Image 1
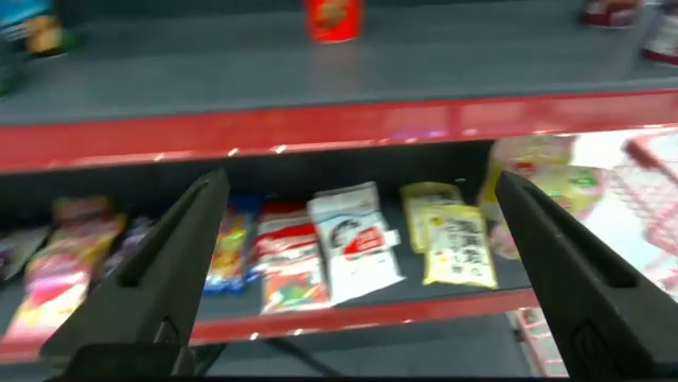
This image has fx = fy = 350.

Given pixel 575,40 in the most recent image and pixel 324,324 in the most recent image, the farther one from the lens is pixel 324,324 in the most recent image.
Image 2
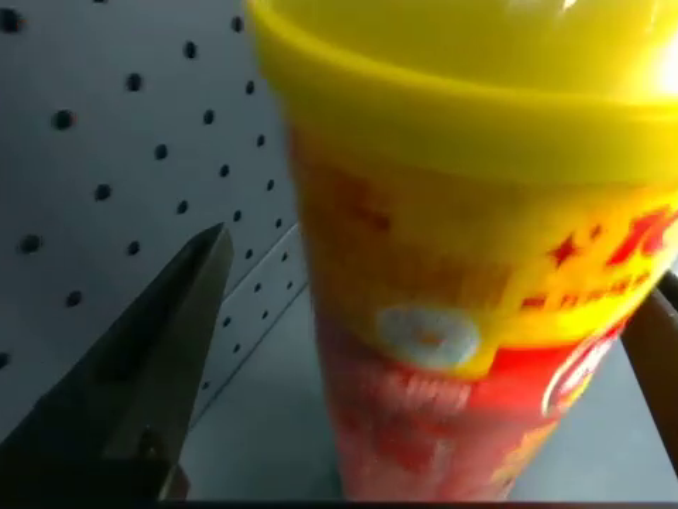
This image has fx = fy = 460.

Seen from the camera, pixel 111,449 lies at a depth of 6.9 centimetres.
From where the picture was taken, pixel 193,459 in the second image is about 22.7 centimetres away.
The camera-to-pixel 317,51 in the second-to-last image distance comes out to 42.5 centimetres.
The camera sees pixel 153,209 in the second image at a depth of 18.1 centimetres.
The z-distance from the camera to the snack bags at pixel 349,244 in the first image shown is 67.1 centimetres.
